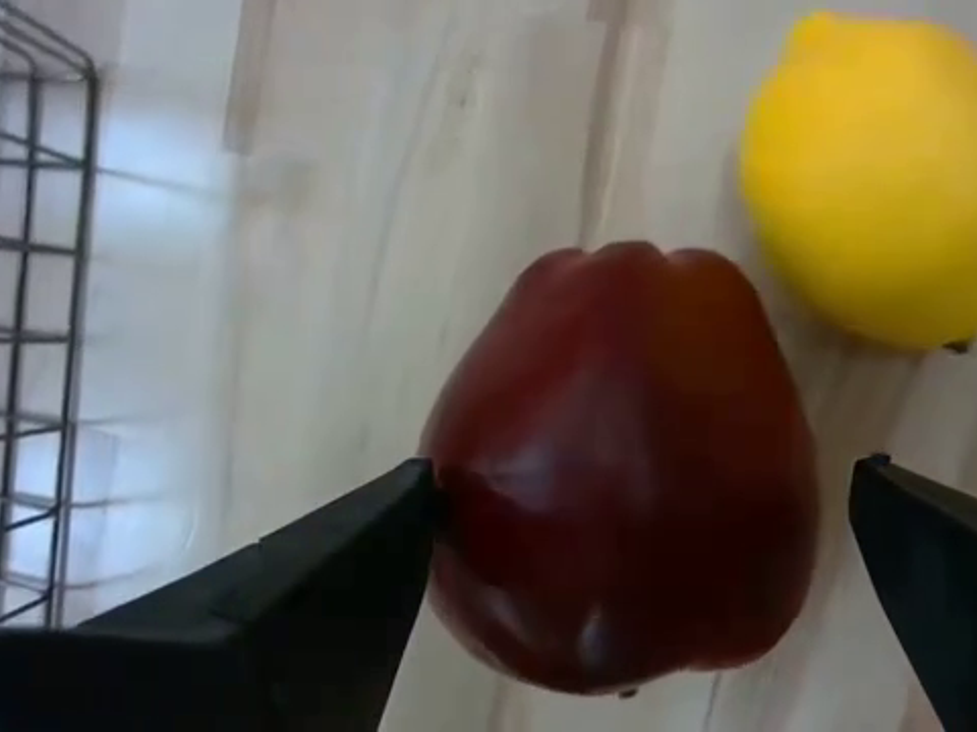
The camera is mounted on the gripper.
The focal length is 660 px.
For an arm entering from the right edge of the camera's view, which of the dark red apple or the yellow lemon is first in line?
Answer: The yellow lemon.
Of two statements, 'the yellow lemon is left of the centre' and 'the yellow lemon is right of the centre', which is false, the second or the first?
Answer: The first.
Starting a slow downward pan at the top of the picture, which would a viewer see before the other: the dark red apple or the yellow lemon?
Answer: The yellow lemon.
